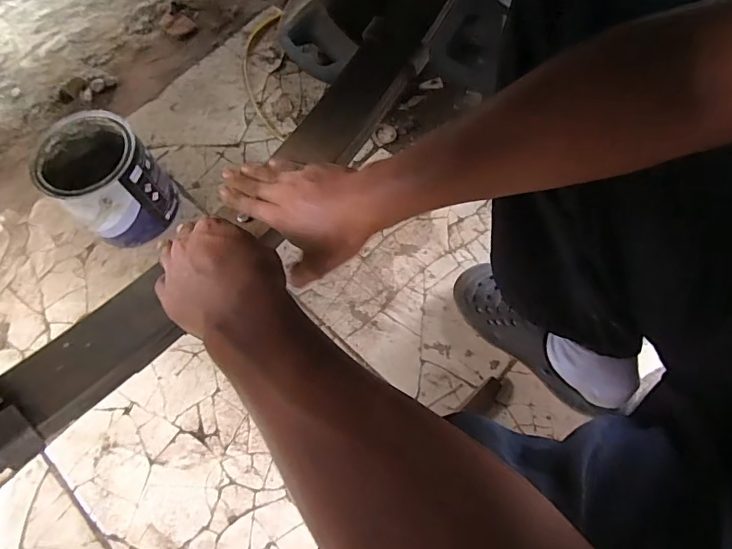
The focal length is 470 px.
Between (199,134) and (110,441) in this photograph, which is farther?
(199,134)

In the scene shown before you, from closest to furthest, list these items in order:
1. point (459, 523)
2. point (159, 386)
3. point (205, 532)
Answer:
point (459, 523)
point (205, 532)
point (159, 386)

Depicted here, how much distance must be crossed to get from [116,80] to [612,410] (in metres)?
0.98

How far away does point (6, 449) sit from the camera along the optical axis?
338mm

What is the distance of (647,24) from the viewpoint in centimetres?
26.9

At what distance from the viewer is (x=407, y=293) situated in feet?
2.31

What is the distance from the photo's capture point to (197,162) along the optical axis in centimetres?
81.6

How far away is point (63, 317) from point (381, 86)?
0.58 meters

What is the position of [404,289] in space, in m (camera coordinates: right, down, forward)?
(0.059, 0.022, 0.708)

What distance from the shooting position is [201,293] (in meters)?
0.30

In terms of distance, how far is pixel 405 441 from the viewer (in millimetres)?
201

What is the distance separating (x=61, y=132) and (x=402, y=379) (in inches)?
23.87

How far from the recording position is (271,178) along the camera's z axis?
0.48m

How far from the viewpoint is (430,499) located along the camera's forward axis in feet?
0.60

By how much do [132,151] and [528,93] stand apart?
0.56 metres

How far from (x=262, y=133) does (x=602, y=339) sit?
0.64 meters

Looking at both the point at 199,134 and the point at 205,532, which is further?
the point at 199,134

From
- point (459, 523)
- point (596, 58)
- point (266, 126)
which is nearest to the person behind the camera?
point (459, 523)

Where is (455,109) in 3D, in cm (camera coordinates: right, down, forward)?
(16.3, -30.1, 85.0)

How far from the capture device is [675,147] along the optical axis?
0.28m

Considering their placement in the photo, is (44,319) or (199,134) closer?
(44,319)

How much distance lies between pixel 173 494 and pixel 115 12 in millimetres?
920

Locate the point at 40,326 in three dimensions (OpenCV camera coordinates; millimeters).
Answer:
(-493, 79, 705)
